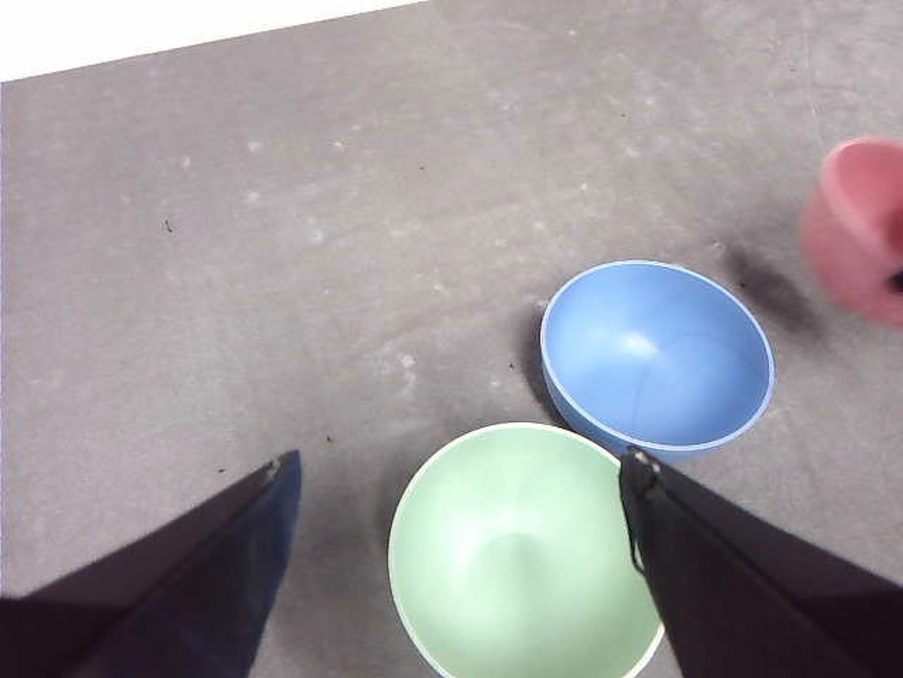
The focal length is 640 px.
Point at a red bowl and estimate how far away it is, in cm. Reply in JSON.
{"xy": [854, 233], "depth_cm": 40.0}
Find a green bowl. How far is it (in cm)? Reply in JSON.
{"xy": [514, 558], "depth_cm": 39.6}
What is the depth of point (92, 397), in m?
0.47
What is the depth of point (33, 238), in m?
0.55
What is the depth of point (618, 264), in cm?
44.9
